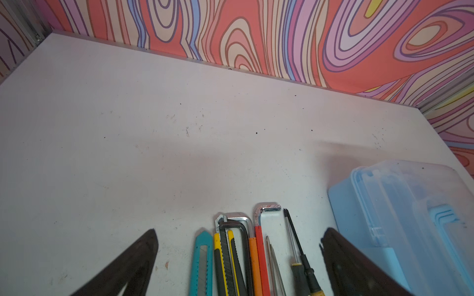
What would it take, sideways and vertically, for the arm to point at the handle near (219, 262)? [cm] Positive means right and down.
-2, +14
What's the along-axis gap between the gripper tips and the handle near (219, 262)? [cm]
7
